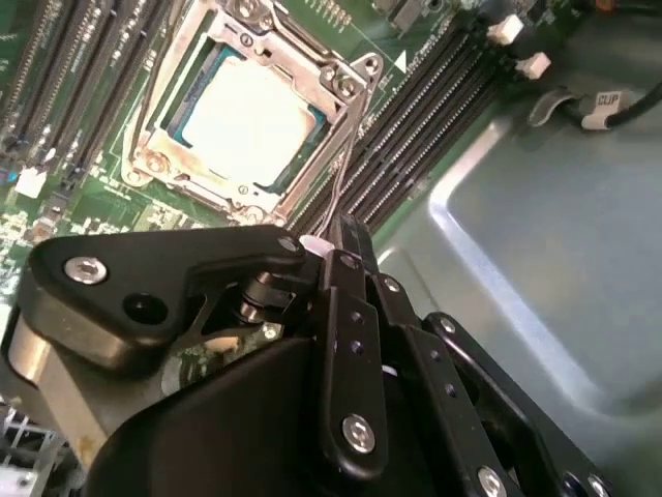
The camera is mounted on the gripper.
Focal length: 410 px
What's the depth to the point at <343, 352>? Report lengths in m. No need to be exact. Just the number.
0.08
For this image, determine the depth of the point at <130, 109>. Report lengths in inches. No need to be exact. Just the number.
6
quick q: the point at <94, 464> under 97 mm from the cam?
yes
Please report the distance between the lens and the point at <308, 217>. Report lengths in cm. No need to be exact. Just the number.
19
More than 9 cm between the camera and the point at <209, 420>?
no
